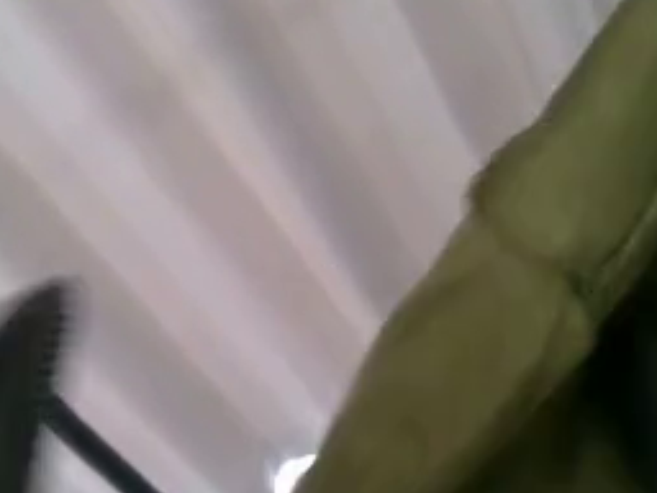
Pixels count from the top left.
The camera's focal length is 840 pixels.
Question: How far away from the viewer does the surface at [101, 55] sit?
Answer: Approx. 101.8 cm.

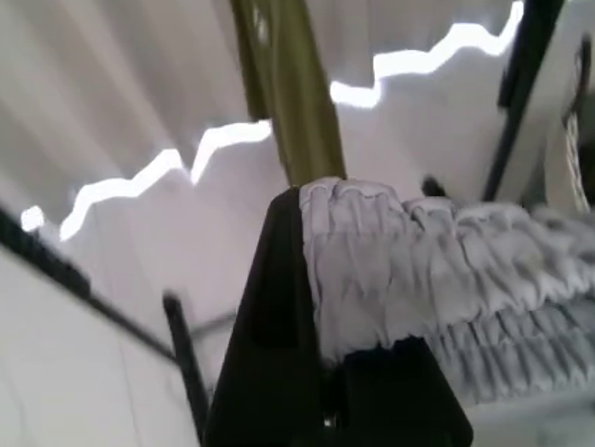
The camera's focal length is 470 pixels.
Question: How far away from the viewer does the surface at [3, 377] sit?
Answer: Approx. 108.5 cm.

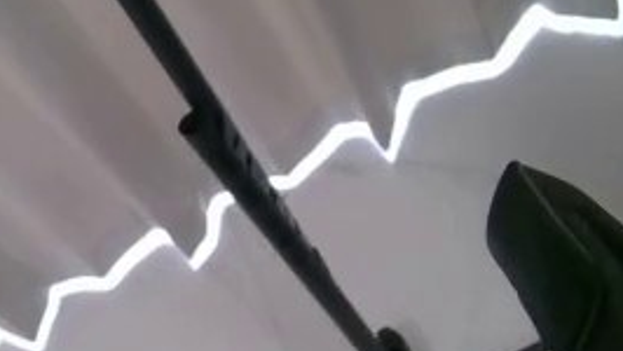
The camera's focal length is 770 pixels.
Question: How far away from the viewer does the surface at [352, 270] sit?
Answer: Approx. 129.8 cm.

